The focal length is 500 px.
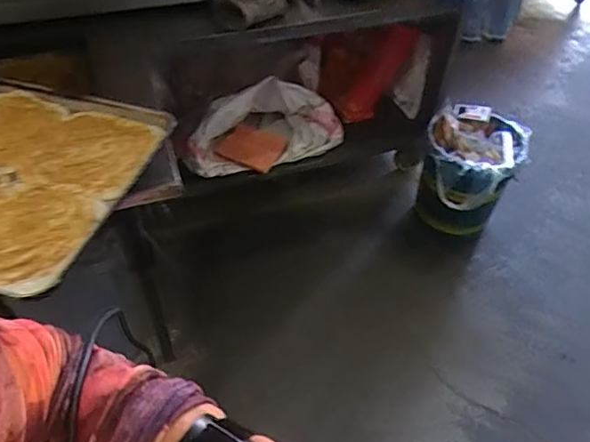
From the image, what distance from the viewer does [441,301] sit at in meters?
1.602

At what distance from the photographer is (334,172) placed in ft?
6.244

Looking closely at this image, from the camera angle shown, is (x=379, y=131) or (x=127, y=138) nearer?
(x=127, y=138)

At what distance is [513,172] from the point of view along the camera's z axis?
1.503 metres

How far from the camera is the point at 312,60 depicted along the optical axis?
6.666ft

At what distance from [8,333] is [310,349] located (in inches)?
51.68

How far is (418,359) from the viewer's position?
1481mm

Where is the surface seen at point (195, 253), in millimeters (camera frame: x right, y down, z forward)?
(-331, 107, 1656)

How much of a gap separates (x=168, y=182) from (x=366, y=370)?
0.905 meters

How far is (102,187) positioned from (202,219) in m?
1.006

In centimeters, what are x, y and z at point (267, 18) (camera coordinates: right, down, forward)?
(-7.4, -54.2, 133.2)

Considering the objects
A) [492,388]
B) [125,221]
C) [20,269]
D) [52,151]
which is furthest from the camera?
[492,388]

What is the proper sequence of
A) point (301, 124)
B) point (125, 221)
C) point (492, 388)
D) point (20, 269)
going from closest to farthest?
point (20, 269) < point (125, 221) < point (492, 388) < point (301, 124)

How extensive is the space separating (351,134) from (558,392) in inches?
42.68

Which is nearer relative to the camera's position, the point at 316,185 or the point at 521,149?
the point at 521,149

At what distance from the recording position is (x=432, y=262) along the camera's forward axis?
1.708 metres

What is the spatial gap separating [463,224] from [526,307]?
33.6cm

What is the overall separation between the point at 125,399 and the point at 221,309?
130.9cm

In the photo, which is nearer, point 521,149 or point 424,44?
point 521,149

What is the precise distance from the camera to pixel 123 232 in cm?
109.8

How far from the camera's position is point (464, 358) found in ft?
4.762

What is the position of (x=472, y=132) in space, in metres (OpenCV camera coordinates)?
(0.588, -0.293, 1.654)

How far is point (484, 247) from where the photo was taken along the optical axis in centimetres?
174.7
